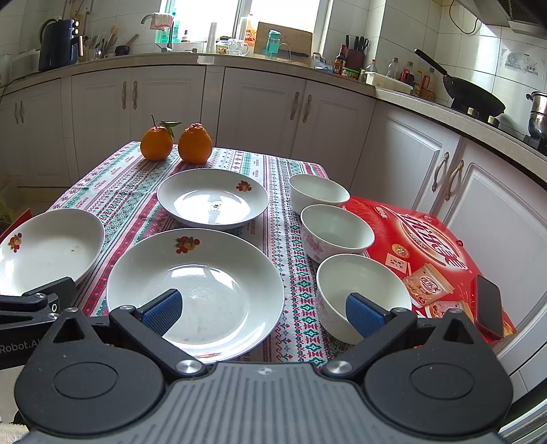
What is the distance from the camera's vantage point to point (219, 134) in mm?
1171

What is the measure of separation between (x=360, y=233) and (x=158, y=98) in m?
1.130

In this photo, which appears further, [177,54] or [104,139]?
[104,139]

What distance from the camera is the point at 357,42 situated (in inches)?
47.95

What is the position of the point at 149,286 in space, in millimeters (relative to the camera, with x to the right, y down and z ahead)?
(-130, 59, 263)

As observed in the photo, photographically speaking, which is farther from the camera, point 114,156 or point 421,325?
point 114,156

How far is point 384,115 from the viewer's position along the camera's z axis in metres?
1.030

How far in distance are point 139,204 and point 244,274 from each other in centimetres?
23.5

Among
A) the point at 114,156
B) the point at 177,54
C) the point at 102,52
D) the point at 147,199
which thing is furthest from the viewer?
the point at 102,52

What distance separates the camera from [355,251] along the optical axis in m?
0.304

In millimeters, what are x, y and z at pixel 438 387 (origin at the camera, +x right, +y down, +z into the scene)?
(41, 36, 41)

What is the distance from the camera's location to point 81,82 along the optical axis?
34.48 inches

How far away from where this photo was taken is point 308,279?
0.323 metres

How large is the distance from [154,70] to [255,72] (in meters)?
0.482

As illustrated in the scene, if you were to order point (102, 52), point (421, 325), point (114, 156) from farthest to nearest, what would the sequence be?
point (102, 52) > point (114, 156) > point (421, 325)

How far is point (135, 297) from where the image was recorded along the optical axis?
24.1cm

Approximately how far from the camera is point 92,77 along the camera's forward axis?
0.873 m

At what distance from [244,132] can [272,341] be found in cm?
111.8

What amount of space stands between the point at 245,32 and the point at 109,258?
5.201 feet

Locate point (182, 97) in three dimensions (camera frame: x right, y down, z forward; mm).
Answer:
(-391, -650, 1034)

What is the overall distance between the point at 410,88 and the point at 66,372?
1.534 meters

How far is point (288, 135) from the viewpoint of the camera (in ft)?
3.934
